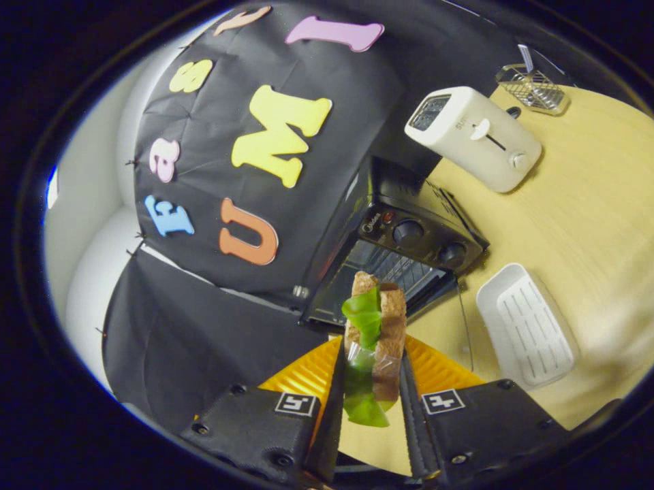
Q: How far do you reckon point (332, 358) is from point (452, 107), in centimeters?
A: 31.0 centimeters.
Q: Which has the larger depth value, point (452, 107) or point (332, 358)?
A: Point (452, 107).
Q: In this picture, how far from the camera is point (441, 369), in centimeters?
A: 7.7 centimeters.
